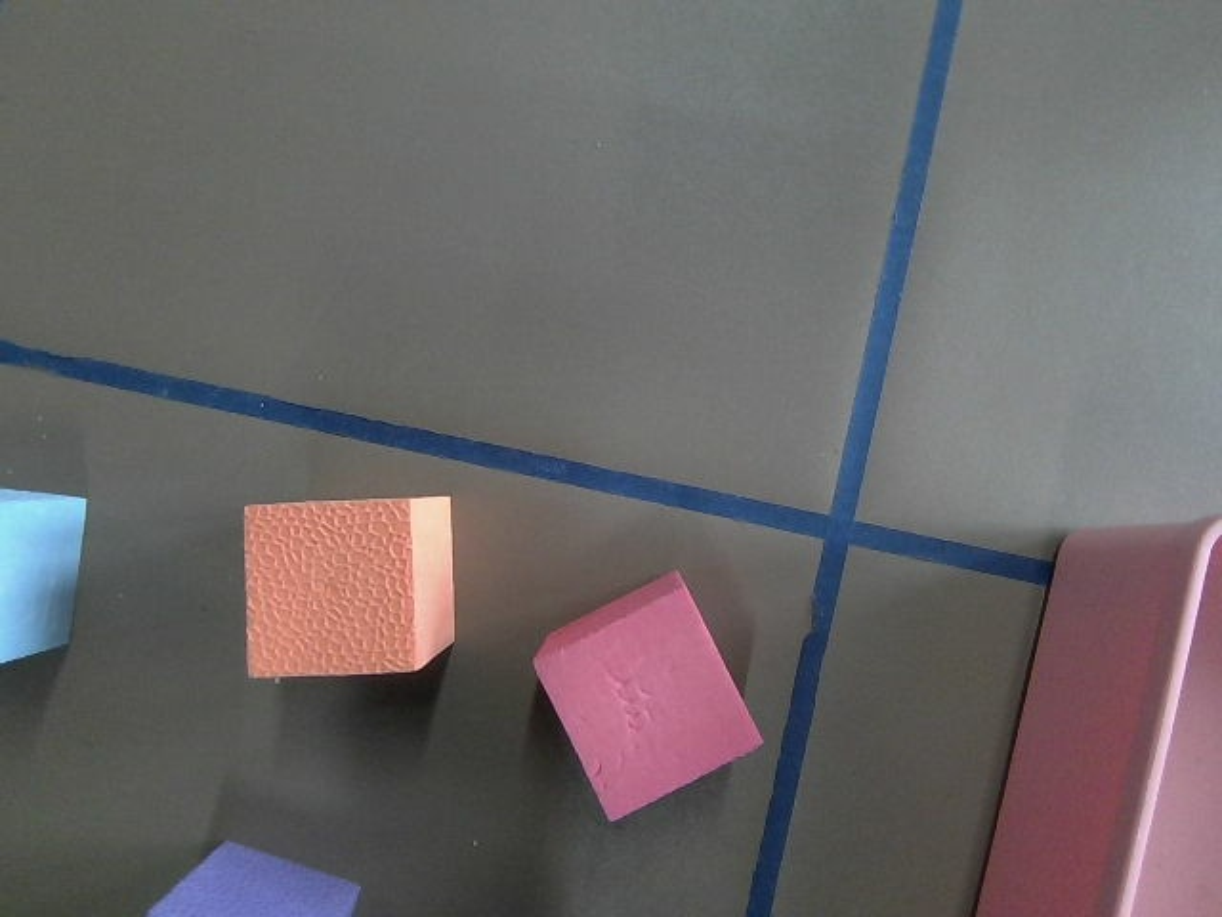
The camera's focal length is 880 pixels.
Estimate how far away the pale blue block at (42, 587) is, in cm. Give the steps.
Real span ≈ 6.4 cm
Opposite edges: (42, 493), (42, 650)
Span in pixels = 650 − 493 = 157 px
Distance = focal length × real span / span in pixels = 880 × 6.4 / 157 = 35.9 cm
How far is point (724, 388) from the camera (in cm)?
36.5
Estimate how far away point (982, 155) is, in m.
0.364
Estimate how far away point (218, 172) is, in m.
0.373
